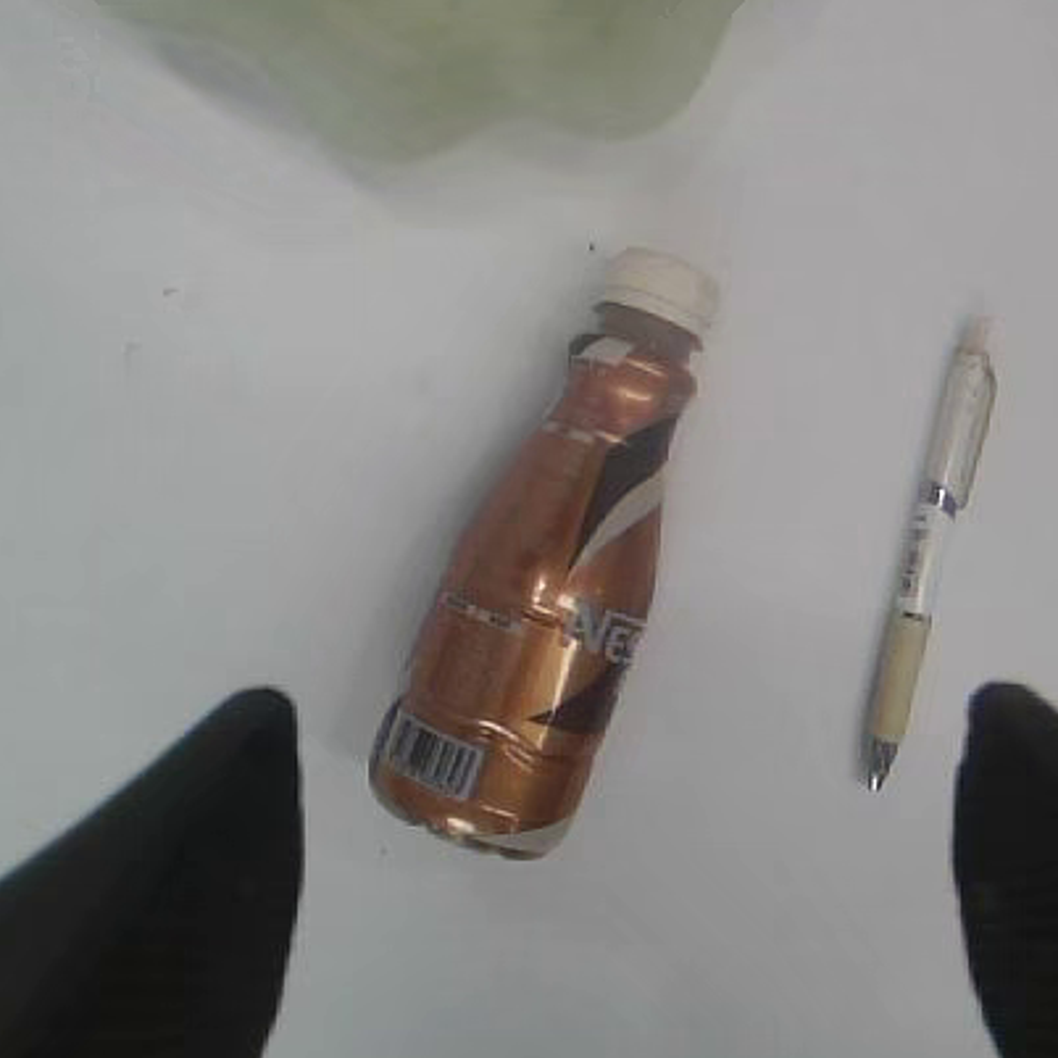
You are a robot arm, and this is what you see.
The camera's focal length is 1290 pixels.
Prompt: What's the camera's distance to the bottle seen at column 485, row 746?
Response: 0.329 m

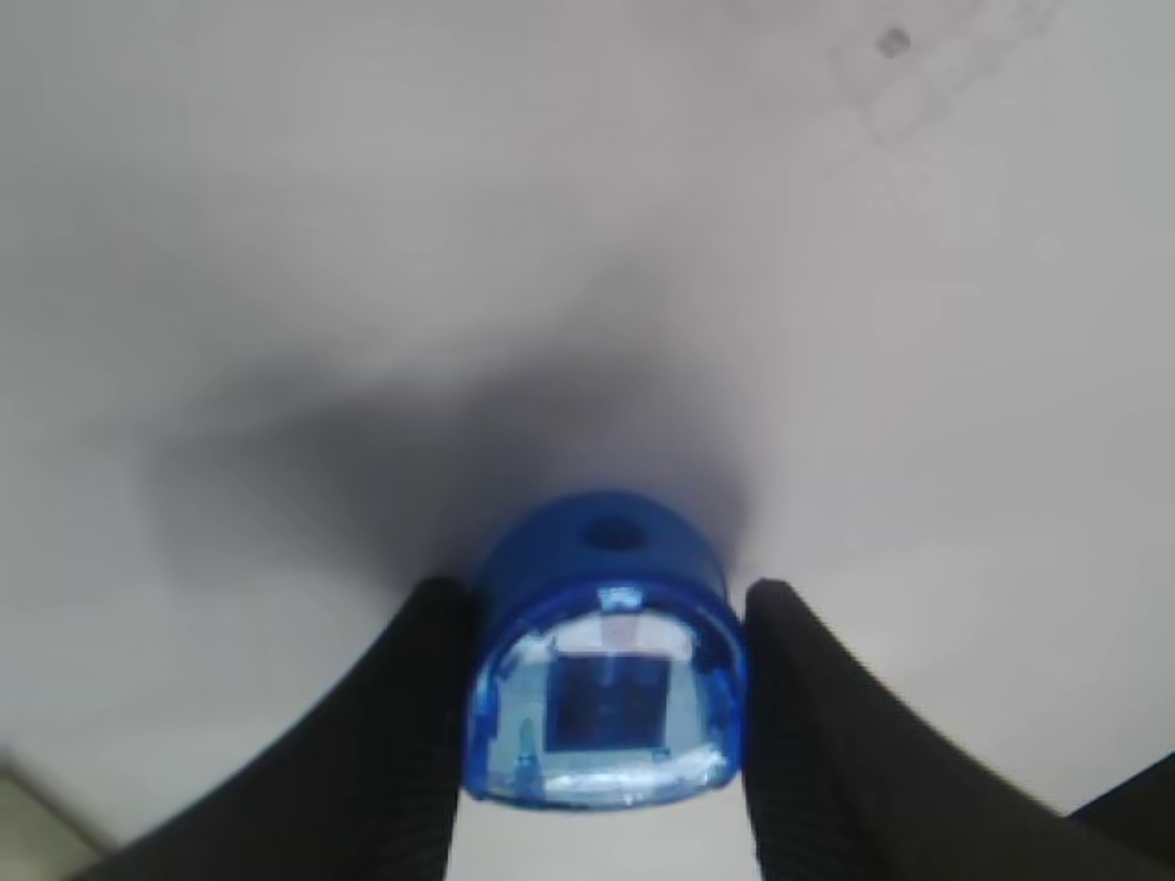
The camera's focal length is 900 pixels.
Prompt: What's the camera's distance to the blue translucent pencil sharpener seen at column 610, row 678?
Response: 0.106 m

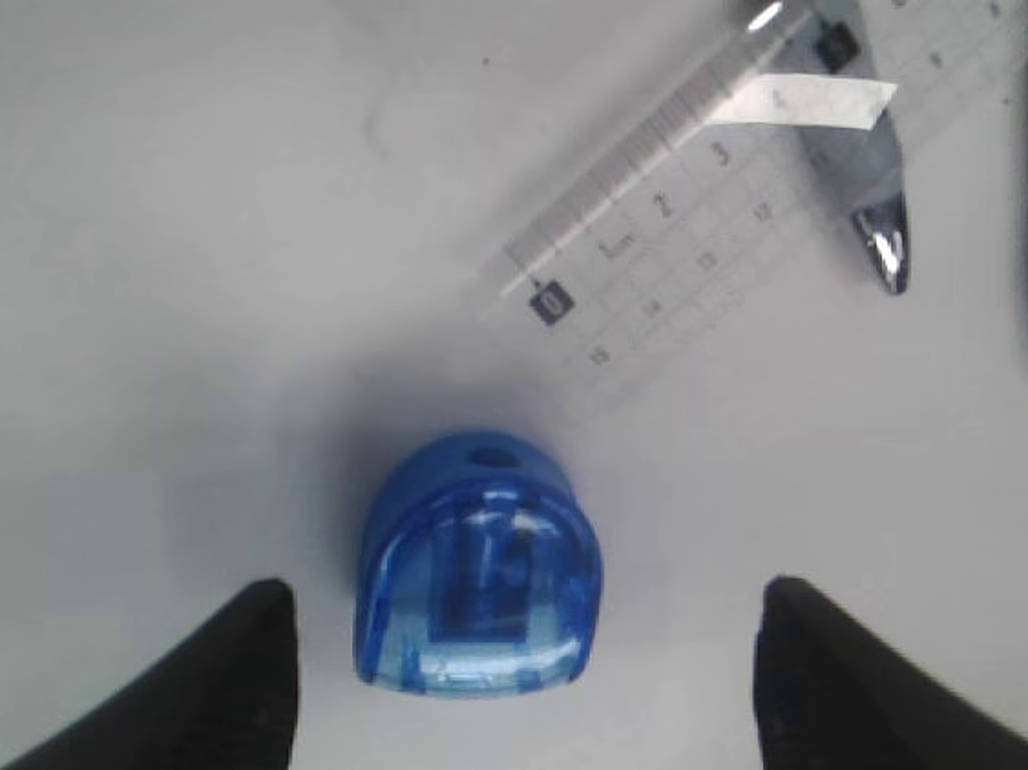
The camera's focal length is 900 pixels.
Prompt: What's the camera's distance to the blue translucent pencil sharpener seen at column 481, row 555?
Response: 0.128 m

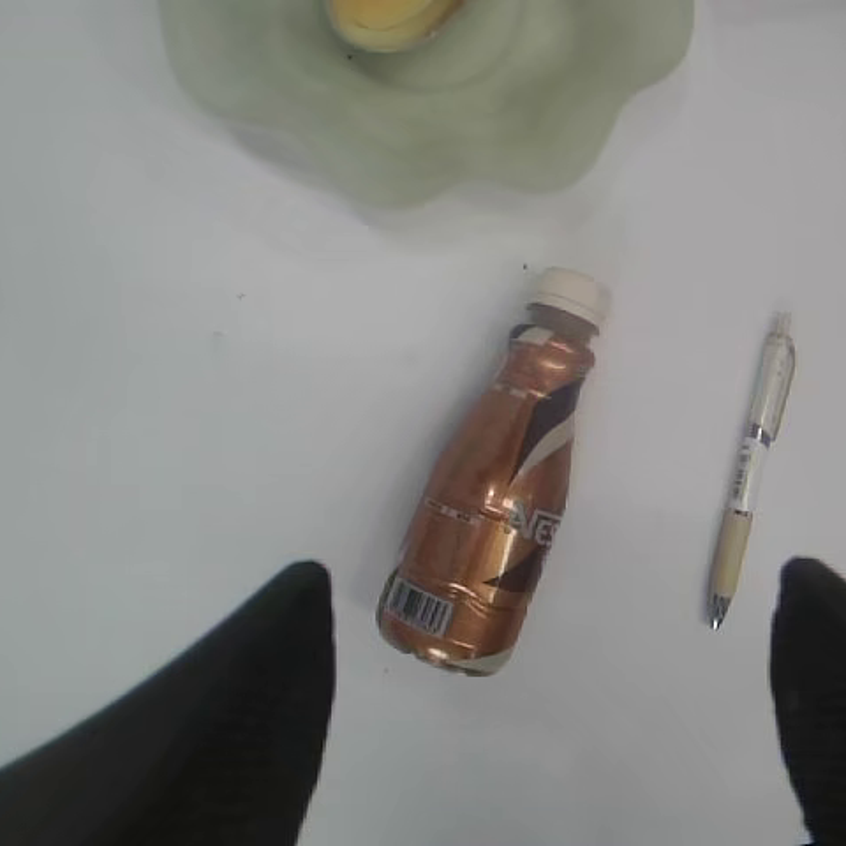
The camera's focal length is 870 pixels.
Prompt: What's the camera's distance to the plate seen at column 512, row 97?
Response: 0.387 m

